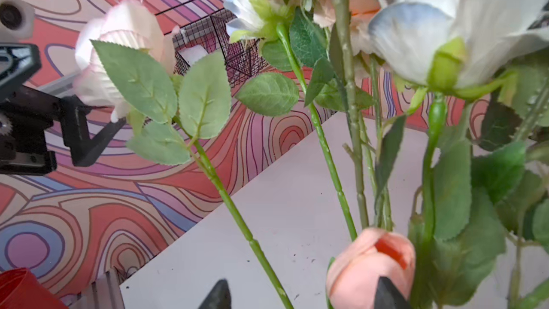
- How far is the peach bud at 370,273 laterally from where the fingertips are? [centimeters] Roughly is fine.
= right: 3
